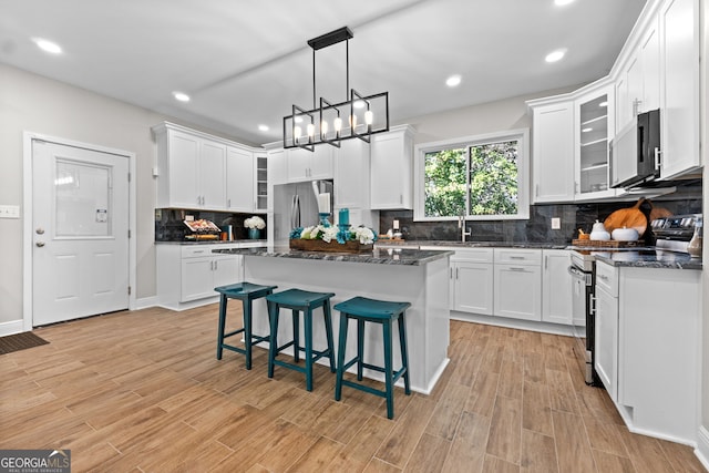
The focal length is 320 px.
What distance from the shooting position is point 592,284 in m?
2.13

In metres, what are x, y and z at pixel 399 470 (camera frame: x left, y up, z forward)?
(-0.20, -1.04, 1.41)

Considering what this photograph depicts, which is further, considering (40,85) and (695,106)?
(40,85)

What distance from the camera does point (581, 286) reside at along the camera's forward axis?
230 centimetres

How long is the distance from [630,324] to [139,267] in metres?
5.10

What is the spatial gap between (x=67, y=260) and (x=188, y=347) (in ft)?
6.89

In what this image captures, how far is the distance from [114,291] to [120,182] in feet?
4.65

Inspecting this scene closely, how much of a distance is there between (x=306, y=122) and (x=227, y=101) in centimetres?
114

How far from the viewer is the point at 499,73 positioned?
11.1 ft

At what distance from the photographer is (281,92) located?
390 cm

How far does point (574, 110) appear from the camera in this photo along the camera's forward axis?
3342mm

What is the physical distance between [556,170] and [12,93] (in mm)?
5801

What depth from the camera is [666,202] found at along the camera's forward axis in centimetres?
268

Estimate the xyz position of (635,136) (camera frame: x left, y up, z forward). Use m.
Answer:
(-1.84, 0.65, 2.07)

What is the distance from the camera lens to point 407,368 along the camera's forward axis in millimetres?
2023

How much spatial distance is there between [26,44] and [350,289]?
3678 millimetres

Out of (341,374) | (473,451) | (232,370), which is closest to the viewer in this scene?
(473,451)

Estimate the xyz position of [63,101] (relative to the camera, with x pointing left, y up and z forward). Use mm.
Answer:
(3316, 1541, 3598)

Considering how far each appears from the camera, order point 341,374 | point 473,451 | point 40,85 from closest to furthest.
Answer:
point 473,451, point 341,374, point 40,85

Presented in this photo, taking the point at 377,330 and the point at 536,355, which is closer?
the point at 377,330

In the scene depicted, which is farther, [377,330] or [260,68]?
[260,68]

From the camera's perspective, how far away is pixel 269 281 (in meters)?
2.78

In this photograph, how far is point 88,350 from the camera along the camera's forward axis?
2.80 meters
